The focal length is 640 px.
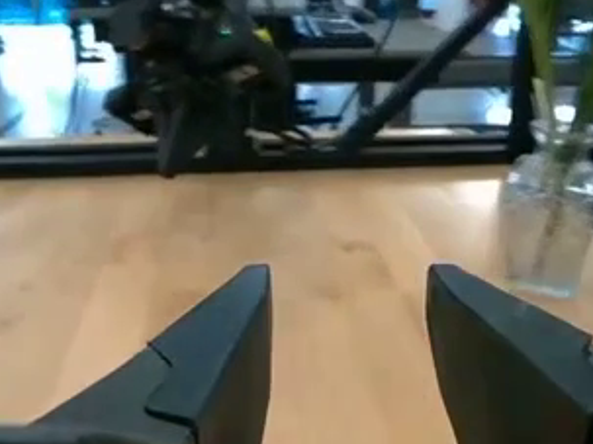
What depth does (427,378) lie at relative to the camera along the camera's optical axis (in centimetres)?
39.5

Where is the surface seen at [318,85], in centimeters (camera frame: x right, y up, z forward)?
(4.4, 27.9, 128.3)

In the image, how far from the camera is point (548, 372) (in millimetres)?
69

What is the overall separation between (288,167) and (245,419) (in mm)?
693

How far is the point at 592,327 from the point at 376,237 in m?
0.202

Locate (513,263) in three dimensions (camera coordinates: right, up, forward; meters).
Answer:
(0.165, -0.031, 0.483)

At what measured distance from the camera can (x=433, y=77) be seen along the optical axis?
0.746 meters

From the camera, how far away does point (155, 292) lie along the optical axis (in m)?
0.491

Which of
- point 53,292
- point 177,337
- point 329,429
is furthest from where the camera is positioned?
point 53,292

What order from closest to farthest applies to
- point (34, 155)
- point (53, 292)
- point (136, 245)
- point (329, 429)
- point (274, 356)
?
point (329, 429), point (274, 356), point (53, 292), point (136, 245), point (34, 155)

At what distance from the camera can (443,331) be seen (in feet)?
0.324

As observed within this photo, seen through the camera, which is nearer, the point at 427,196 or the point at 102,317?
the point at 102,317

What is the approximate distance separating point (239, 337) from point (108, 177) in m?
0.694

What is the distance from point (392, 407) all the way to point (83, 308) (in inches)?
9.39

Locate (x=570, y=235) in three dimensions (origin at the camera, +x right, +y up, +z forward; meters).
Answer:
(0.194, -0.010, 0.448)

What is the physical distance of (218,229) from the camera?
1.962 ft

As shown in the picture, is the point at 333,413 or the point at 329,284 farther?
the point at 329,284

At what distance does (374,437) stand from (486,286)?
10.82 inches

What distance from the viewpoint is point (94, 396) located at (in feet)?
0.212

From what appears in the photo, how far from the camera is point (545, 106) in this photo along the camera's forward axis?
17.25 inches

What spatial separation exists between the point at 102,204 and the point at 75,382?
0.298 metres

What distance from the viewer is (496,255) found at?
55.1 centimetres

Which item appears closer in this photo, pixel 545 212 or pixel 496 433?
pixel 496 433
